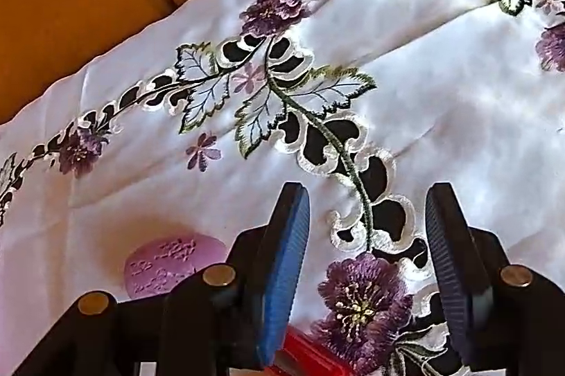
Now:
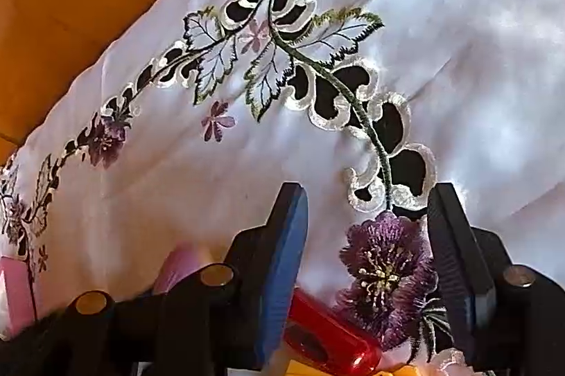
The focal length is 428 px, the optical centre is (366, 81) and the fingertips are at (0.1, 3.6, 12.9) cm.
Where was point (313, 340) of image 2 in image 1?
[290, 362]
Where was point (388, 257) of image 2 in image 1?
[365, 293]
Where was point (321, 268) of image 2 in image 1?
[299, 299]
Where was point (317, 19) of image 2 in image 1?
[313, 72]
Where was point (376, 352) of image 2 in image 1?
out of view
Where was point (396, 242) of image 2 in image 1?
[373, 280]
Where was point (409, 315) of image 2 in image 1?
[382, 346]
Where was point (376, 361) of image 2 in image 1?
out of view
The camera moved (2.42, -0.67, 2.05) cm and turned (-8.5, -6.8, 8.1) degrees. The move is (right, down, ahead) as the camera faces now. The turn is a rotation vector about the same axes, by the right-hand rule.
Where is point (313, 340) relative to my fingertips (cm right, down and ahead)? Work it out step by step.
In image 1: (290, 362)
Lens distortion: significant, but it mostly cancels in the depth
With the camera's turn undone = (290, 362) rotated by (8.5, 6.8, -8.1) degrees = (378, 281)
Disparity in x = 378 - 313 = 65 px
Pixels from centre = 378 - 366 = 12 px
Depth = (focal length * move right - pixels from centre * move ahead) / disparity = (428 * 2.42 - 12 * 2.05) / 65 = (1035.76 - 24.6) / 65 = 1011.16 / 65 = 15.6 cm
Right of the camera: about -2.3 cm
Down from the camera: about 10.9 cm
Offset = (right, down, depth) - fingertips = (-2.3, 10.9, 15.6) - (0.1, 3.6, 12.9) = (-2.4, 7.3, 2.7) cm
Is that point where the fingertips would close? no
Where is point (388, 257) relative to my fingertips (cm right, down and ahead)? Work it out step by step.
In image 1: (365, 293)
Lens distortion: significant, but it mostly cancels in the depth
With the camera's turn undone = (365, 293) rotated by (8.5, 6.8, -8.1) degrees = (439, 215)
Disparity in x = 439 - 388 = 51 px
Pixels from centre = 439 - 366 = 73 px
Depth = (focal length * move right - pixels from centre * move ahead) / disparity = (428 * 2.42 - 73 * 2.05) / 51 = (1035.76 - 149.65) / 51 = 886.11 / 51 = 17.4 cm
Right of the camera: about 1.0 cm
Down from the camera: about 7.7 cm
Offset = (right, down, depth) - fingertips = (1.0, 7.7, 17.4) - (0.1, 3.6, 12.9) = (0.9, 4.1, 4.5) cm
Is that point where the fingertips would close? no
